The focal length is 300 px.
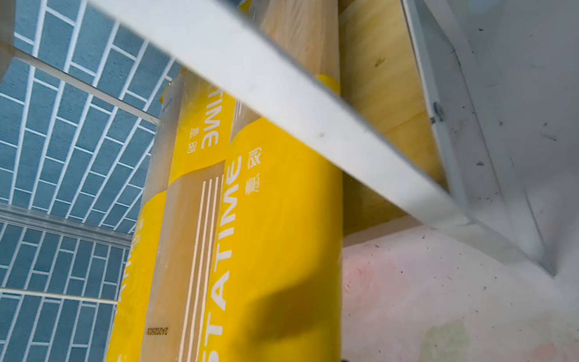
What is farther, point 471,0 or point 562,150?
point 471,0

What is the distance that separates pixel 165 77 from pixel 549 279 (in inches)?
20.28

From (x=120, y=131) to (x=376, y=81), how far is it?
560 mm

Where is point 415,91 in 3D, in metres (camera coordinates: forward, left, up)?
(0.124, -0.048, 0.032)

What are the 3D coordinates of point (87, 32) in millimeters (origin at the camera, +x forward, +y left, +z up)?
(416, 288, 195)

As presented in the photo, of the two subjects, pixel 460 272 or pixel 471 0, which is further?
pixel 471 0

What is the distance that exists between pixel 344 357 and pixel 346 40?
26.0 cm

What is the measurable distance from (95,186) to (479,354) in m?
0.761

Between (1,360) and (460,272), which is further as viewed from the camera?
(1,360)

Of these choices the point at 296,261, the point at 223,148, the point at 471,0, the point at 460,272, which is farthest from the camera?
the point at 471,0

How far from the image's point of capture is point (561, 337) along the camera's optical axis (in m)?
0.191

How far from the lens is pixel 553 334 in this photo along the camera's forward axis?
0.634 ft

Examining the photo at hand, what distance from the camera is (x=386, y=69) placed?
138mm

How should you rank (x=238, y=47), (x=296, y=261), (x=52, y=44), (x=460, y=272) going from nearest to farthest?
(x=238, y=47) → (x=296, y=261) → (x=460, y=272) → (x=52, y=44)

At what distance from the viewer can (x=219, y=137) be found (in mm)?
214

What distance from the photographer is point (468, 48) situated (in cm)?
30.2

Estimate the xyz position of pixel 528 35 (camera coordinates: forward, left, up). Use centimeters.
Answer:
(27.0, -19.0, 10.9)

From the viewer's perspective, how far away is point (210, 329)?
0.111m

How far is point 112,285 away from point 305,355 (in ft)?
2.927

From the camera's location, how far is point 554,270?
20.4 cm

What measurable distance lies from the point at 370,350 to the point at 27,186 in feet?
2.583

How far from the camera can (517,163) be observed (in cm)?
24.1

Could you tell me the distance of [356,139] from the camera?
0.250ft
